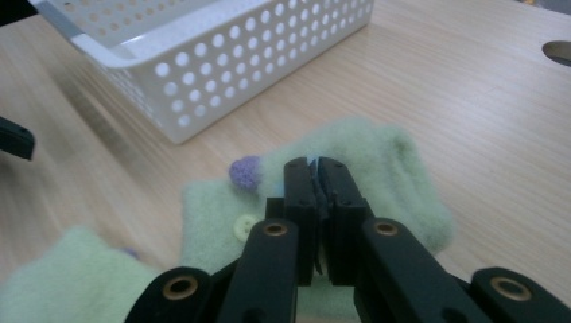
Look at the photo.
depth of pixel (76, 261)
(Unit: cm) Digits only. 16.3
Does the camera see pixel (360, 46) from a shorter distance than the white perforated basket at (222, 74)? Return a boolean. False
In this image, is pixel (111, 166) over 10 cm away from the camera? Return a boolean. True
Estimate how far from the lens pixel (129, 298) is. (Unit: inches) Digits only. 5.9
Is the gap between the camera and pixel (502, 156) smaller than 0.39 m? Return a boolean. True
